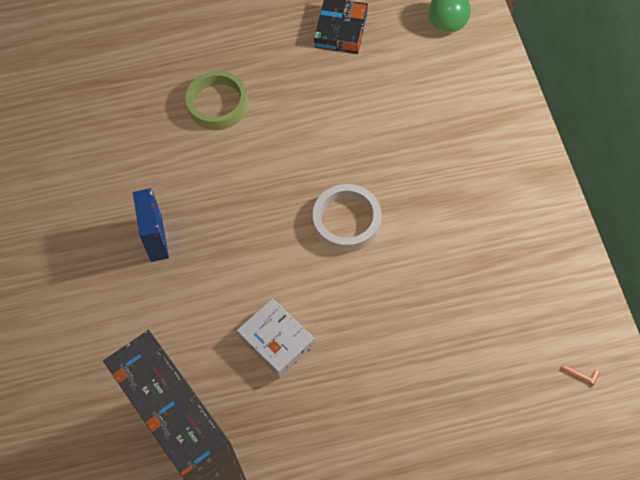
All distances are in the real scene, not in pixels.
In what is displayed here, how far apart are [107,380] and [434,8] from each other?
2.443 ft

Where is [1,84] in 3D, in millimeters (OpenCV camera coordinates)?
(-501, -245, 1543)

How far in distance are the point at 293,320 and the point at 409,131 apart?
0.360m

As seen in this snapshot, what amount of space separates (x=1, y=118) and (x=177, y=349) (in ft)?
1.584

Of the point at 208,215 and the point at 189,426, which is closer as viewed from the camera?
the point at 189,426

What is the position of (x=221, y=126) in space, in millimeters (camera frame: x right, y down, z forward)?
(-149, -172, 1486)

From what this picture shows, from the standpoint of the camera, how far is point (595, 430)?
127.4cm

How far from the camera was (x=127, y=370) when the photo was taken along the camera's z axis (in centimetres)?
111.4

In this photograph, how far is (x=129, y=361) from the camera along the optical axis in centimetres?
111.9

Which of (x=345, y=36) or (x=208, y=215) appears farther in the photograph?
(x=345, y=36)

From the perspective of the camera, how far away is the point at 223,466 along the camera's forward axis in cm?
112.9

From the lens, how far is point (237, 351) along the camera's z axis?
1.335m

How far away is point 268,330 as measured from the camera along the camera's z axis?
51.90 inches

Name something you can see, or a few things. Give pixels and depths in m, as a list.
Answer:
- box (150, 225): 1.329 m

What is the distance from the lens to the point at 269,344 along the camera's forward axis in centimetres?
130.9

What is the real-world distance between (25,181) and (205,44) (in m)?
0.356

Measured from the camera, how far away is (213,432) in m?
1.079

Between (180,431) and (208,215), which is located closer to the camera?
(180,431)
